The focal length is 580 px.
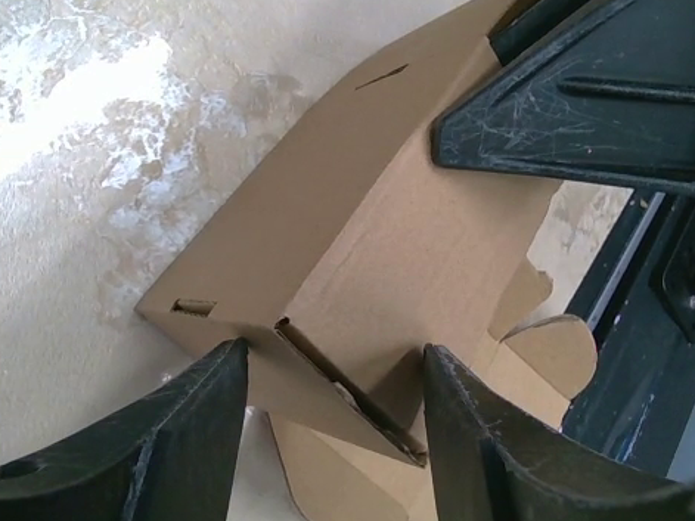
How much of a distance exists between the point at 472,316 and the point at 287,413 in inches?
2.62

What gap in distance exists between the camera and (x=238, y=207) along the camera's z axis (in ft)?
0.686

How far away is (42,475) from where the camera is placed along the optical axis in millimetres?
67

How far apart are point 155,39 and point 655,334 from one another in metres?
0.366

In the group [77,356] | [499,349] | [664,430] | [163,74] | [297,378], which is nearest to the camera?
[297,378]

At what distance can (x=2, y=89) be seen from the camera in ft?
0.613

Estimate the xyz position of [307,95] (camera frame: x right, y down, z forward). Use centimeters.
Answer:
(-1.7, -7.2, 25.2)

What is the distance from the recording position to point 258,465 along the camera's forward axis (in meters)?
0.231

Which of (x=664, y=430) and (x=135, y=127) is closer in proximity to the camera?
(x=135, y=127)

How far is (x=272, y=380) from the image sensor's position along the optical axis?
158 mm

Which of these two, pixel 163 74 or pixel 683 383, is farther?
pixel 683 383

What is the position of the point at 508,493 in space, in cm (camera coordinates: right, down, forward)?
(1.8, 2.7, 6.5)

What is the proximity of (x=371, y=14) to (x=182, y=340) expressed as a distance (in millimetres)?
177

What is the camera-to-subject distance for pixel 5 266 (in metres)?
0.185

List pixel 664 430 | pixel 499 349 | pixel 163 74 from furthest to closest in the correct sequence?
pixel 664 430
pixel 499 349
pixel 163 74

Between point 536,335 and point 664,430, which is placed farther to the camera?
point 664,430

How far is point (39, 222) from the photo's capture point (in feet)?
0.627

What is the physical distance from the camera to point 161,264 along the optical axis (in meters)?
0.213

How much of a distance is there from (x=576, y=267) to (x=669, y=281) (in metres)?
0.093

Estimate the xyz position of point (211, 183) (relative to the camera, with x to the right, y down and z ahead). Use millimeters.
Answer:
(-53, -30, 225)

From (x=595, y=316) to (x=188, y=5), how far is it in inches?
11.86

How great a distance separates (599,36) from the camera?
14.0 cm

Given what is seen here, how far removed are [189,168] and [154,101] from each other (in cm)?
2.8
